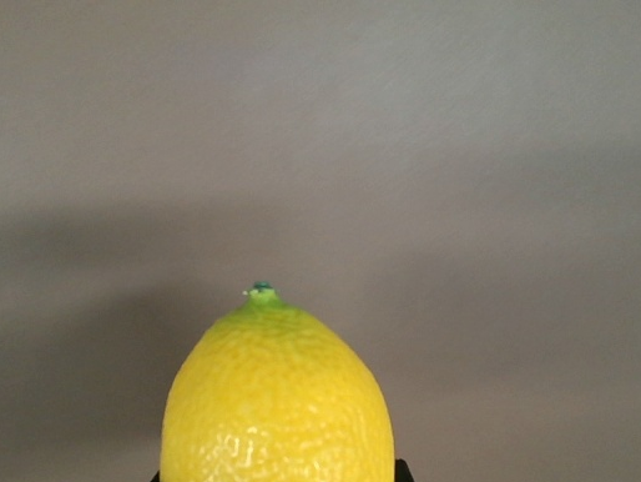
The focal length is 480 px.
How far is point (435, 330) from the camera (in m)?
0.276
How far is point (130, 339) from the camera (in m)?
0.253
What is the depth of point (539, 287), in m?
0.278
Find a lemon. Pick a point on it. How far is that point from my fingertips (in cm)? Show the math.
Where the fingertips would meet: at (285, 477), depth ≈ 16.4 cm
Lemon: at (277, 462), depth ≈ 11.3 cm
Forward = object depth - fingertip depth = 11.3 - 16.4 = -5.1 cm
Right of the fingertips ≈ 0.1 cm
Down from the fingertips ≈ -2.2 cm
Straight-line distance = √(forward² + right² + down²) = √((-5.1)² + 0.1² + (-2.2)²) = 5.6 cm
